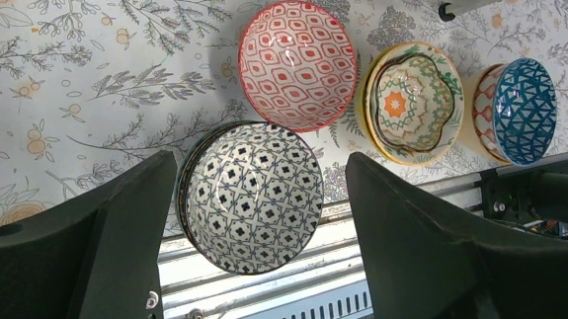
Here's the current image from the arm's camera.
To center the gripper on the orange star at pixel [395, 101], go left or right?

Right, as far as I can tell.

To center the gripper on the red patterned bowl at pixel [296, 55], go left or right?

Right, as far as I can tell.

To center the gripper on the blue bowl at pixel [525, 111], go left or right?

Right, as far as I can tell.

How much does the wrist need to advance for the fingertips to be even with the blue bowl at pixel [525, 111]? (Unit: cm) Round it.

Something like 20 cm.

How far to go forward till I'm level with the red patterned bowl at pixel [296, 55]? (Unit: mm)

Roughly 210 mm ahead of the tips.

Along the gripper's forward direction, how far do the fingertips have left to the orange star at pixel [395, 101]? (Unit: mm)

Approximately 189 mm.

